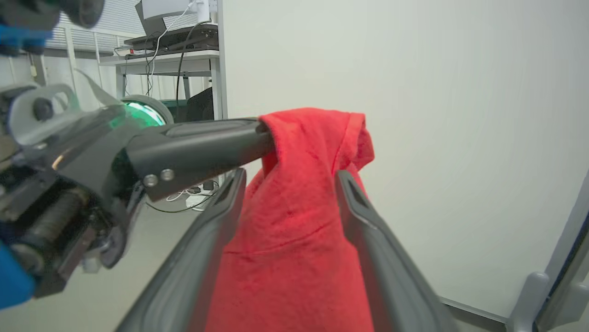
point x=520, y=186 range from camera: 48.7 cm.
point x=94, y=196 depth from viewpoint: 7.6 cm.
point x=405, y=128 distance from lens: 57.3 cm.
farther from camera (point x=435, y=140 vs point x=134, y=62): Point x=134, y=62.
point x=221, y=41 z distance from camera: 77.5 cm.
